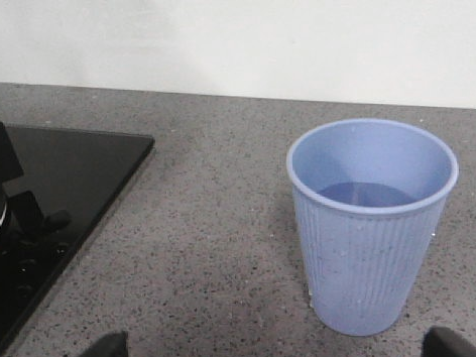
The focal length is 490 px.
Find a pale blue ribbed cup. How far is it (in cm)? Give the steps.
Position in the image: (373, 181)
Opposite edges: (364, 119), (398, 316)
Size in the image = √((398 − 364)² + (316 − 119)²) = 200 px
Real size ≈ 11.5 cm
Depth = focal length × real size ÷ size in the image = 490 × 11.5 ÷ 200 = 28.2 cm
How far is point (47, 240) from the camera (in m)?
0.356
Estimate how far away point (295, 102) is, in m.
0.514
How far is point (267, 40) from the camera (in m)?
0.486
